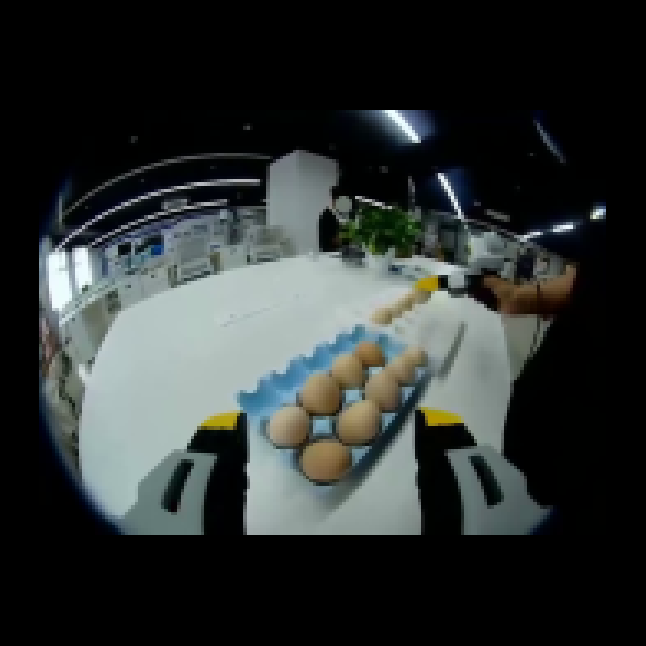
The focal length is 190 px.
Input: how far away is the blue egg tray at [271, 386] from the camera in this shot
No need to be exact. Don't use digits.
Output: Twenty-one centimetres.
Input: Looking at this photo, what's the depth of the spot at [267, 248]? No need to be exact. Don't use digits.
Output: Two hundred fifty-four centimetres.
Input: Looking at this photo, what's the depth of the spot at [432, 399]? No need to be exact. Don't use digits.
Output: Twenty-two centimetres.
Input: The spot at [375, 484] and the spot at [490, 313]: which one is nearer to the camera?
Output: The spot at [375, 484].
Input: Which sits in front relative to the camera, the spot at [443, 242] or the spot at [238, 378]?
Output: The spot at [238, 378].
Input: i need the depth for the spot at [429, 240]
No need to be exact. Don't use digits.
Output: Five hundred twelve centimetres.
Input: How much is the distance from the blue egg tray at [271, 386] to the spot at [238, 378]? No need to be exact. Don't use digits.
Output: Eight centimetres.
